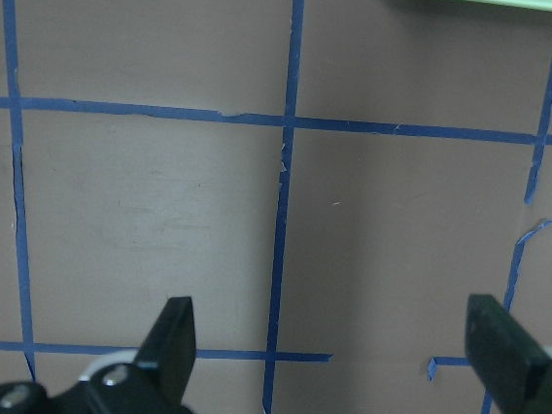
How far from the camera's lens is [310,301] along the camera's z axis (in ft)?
1.492

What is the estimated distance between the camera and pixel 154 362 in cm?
11.1

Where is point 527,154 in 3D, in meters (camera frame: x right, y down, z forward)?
(0.239, -0.050, 0.421)

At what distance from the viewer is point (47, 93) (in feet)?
1.317

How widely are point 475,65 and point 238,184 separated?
24.1 cm

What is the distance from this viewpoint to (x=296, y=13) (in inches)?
15.29

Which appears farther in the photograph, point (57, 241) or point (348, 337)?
point (348, 337)

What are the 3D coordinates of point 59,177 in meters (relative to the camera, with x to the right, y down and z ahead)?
(-0.195, -0.027, 0.419)

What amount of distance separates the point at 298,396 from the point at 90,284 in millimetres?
240

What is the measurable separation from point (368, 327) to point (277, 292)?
102 millimetres

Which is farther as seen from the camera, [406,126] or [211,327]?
[211,327]

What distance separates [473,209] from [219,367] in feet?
0.985

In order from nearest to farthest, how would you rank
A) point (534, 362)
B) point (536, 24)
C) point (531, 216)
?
point (534, 362) → point (536, 24) → point (531, 216)

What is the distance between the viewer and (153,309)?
45.2 centimetres

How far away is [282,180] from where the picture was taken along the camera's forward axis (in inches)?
16.66

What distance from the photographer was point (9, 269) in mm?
441

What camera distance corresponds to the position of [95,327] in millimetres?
457

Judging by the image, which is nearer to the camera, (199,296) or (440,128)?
(440,128)

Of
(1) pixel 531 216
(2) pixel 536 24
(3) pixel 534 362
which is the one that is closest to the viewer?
(3) pixel 534 362

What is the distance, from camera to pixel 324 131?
0.414 meters

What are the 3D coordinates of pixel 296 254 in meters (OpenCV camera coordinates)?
(0.020, 0.046, 0.442)

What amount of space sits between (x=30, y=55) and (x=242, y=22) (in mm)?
183

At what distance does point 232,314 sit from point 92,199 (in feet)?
0.563
